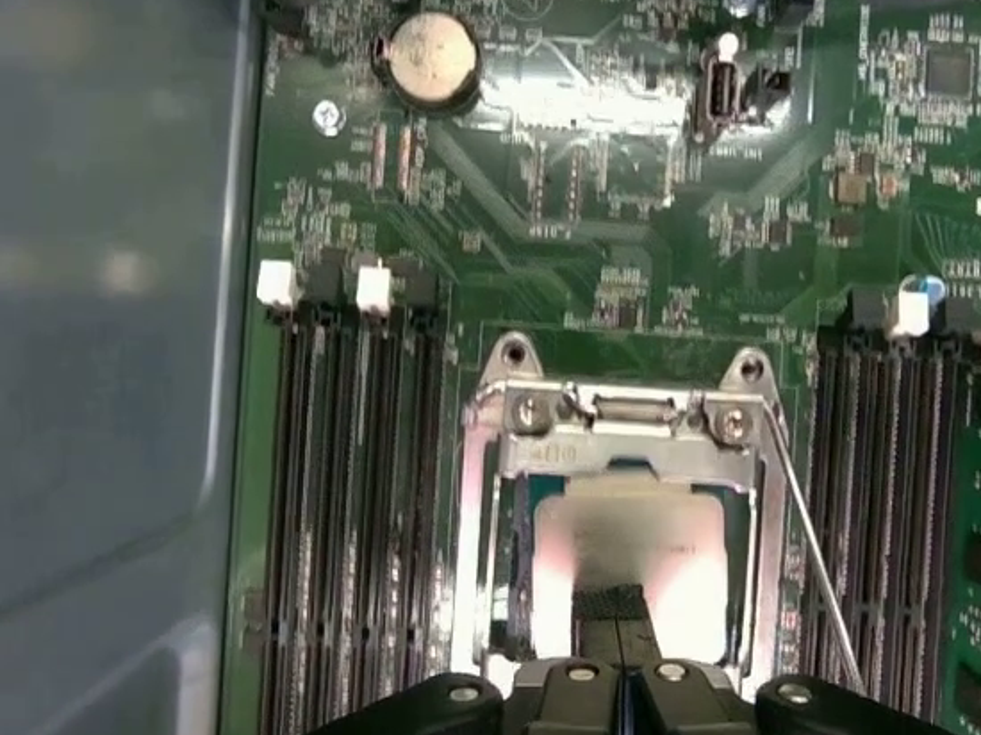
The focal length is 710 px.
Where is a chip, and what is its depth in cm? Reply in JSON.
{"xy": [949, 75], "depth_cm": 16.9}
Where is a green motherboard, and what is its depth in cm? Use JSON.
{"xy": [568, 211], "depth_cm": 16.6}
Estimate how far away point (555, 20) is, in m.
0.166
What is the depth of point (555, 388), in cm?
16.0
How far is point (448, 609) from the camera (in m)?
0.163
